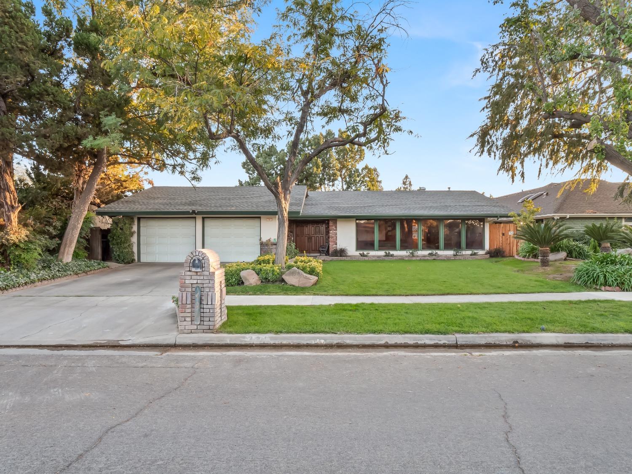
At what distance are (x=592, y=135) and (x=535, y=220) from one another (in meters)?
12.7

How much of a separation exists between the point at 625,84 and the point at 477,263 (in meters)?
9.91

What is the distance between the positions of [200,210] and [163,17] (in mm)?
10467

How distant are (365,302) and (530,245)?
12003 millimetres

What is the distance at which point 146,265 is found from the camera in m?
17.1

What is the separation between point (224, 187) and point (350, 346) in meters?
18.9

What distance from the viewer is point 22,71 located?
464 inches

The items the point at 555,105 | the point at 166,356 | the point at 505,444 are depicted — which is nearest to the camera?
the point at 505,444

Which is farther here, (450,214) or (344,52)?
(450,214)

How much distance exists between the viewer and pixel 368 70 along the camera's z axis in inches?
440

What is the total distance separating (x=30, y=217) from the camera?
13195 millimetres

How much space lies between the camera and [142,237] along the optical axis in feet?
61.2

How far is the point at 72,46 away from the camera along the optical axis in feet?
43.3

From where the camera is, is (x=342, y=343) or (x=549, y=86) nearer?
(x=342, y=343)

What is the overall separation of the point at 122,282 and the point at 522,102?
46.6ft

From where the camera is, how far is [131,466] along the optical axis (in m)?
2.68

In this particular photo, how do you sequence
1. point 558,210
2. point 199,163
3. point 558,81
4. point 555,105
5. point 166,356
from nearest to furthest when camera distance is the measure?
point 166,356 → point 555,105 → point 558,81 → point 199,163 → point 558,210

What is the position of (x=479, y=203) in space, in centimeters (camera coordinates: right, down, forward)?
(953, -197, 2155)

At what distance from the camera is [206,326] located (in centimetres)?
619

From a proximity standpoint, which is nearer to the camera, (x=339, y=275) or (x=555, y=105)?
(x=555, y=105)

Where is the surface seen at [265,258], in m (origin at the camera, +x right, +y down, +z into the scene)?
(-1.70, 0.73, 12.46)

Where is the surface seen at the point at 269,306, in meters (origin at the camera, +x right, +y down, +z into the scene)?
(-1.01, 1.50, 7.94)

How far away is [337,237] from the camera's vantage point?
65.5 ft
